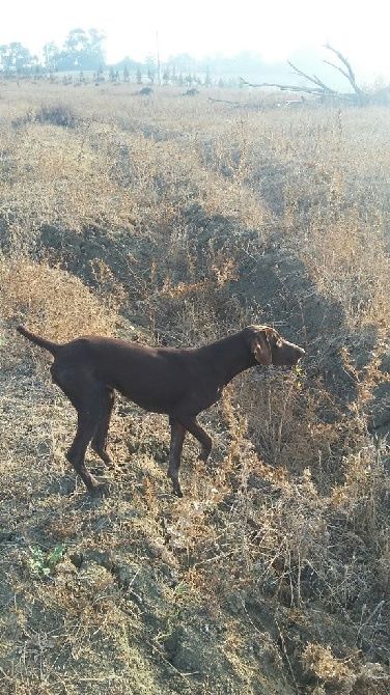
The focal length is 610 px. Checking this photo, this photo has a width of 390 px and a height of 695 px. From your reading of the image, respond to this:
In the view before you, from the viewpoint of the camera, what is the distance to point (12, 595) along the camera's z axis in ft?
10.6

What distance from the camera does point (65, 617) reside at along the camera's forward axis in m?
3.18

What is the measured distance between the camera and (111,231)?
883cm

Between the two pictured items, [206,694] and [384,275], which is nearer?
[206,694]

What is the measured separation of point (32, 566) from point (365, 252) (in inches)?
230

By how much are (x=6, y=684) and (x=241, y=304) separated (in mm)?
5532

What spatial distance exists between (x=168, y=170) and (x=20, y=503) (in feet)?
27.8

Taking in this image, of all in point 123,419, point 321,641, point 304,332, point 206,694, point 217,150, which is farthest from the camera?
point 217,150

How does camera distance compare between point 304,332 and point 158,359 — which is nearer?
point 158,359

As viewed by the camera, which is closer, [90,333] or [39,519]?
[39,519]

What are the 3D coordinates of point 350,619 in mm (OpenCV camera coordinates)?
(986, 1732, 3885)

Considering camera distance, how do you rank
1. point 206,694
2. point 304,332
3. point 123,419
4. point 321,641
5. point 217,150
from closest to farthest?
point 206,694 < point 321,641 < point 123,419 < point 304,332 < point 217,150

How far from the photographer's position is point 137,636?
10.6 feet

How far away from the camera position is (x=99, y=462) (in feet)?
14.5

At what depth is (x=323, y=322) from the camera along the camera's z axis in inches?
273

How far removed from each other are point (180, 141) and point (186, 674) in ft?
42.7

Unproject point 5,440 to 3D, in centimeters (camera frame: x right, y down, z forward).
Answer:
(-138, 68, 445)

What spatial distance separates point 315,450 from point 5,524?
2.81 m

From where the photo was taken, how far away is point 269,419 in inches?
228

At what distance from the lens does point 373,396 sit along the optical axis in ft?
18.1

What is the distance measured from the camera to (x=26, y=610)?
3174 millimetres

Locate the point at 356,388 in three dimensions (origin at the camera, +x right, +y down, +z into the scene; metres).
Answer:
(1.59, 0.41, 6.04)

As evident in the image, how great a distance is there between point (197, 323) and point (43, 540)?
13.0 ft
